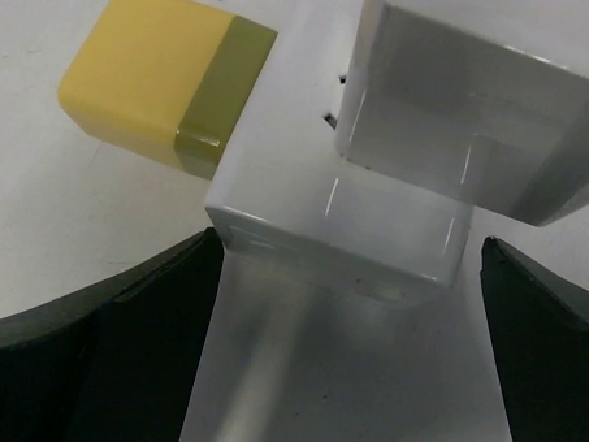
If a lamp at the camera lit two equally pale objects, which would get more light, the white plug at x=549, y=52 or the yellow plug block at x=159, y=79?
the white plug
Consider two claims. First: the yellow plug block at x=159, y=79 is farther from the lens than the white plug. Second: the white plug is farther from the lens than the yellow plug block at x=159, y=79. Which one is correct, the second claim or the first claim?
the first claim
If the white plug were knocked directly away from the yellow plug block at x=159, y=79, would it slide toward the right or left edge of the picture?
right
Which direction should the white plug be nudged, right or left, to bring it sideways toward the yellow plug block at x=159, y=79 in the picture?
left
